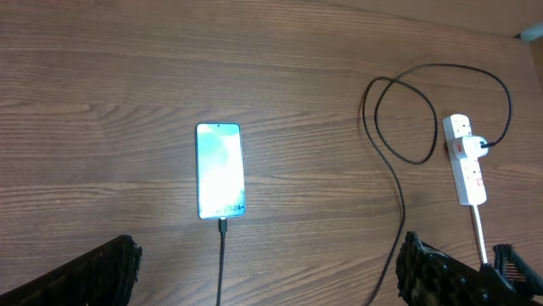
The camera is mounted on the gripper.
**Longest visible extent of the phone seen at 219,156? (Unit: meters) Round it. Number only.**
0.16

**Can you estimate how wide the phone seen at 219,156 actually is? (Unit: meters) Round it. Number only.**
0.07

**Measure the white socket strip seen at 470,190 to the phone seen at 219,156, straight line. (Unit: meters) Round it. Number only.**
0.55

